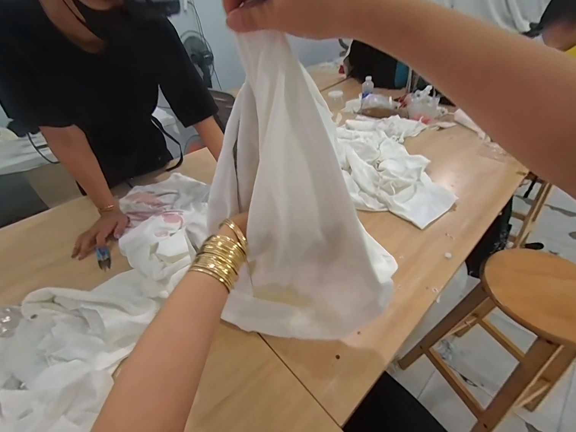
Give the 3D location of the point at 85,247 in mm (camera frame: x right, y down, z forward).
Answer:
(-598, 94, 763)

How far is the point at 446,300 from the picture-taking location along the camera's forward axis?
1087mm

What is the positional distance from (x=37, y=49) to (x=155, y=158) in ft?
1.61

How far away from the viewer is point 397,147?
3.235 feet

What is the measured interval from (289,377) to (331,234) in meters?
0.32

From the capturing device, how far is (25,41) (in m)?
0.61

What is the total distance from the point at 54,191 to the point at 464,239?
2.19 m

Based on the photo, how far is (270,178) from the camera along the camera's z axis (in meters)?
0.27

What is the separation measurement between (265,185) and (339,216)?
0.323 ft

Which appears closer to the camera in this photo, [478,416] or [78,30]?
[78,30]

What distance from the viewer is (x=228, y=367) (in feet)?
1.70

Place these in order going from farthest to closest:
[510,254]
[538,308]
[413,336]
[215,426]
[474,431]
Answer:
[413,336] > [474,431] > [510,254] > [538,308] > [215,426]

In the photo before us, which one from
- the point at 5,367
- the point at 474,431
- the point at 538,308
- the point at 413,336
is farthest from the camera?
the point at 413,336

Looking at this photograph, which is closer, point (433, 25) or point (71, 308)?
point (433, 25)

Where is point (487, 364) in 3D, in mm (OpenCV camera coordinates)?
(842, 628, 1091)

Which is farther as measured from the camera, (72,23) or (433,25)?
(72,23)

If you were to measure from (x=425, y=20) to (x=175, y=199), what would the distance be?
92.7cm

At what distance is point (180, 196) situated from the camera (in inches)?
37.68

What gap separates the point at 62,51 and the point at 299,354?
961 mm

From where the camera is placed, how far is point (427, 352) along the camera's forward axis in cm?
98.6

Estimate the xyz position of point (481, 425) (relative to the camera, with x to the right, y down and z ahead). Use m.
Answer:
(0.613, 0.663, 0.818)

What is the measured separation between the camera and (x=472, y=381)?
42.87 inches

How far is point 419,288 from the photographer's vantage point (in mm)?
591
